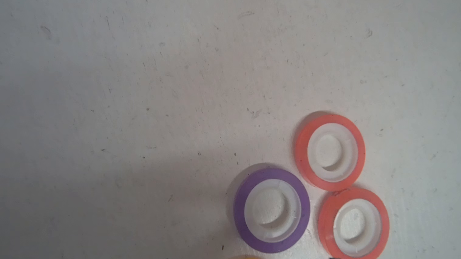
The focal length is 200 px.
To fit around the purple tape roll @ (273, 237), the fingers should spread 0.055 metres.
